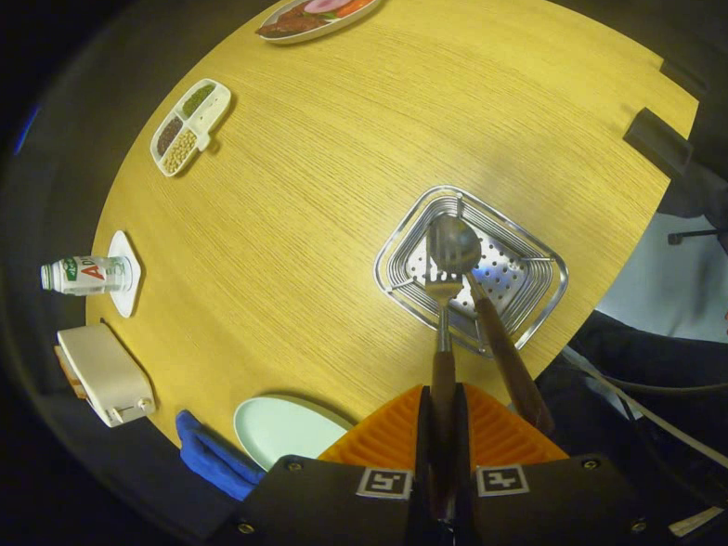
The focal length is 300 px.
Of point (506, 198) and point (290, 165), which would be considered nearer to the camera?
point (506, 198)

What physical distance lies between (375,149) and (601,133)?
0.723 feet

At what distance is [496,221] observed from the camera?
0.222 metres

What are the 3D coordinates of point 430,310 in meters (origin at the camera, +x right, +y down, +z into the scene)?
(0.055, 0.036, 0.244)

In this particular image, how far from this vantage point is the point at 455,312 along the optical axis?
23.5 cm

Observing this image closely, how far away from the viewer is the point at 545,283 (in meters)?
0.208

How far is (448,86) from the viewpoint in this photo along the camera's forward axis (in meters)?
0.237

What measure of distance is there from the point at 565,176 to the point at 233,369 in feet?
1.395

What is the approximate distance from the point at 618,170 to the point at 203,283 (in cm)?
47.0

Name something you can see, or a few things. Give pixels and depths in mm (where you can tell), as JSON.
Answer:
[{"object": "fork", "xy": [443, 315]}, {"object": "wire cutlery holder", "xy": [504, 280]}, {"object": "table", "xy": [326, 166], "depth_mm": 282}, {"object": "blue cloth", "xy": [214, 459]}]

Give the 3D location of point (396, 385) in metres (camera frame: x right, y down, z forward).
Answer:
(0.025, 0.120, 0.259)

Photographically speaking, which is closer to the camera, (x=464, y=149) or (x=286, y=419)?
(x=464, y=149)

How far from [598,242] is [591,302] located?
0.060 meters

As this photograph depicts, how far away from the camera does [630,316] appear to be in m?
0.856

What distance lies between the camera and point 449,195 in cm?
23.6

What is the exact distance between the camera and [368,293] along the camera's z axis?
26.5 cm

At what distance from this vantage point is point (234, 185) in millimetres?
321

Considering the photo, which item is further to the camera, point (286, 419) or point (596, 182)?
point (286, 419)
